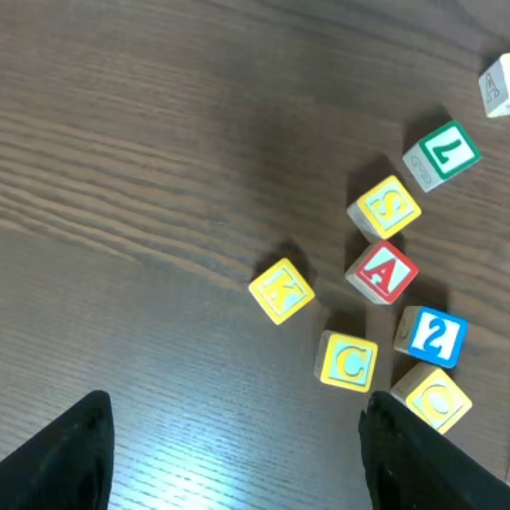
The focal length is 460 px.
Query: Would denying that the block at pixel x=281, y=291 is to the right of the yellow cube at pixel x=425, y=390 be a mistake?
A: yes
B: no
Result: B
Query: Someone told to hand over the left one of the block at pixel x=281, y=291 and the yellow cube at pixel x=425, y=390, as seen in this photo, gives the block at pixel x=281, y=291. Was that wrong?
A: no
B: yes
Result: A
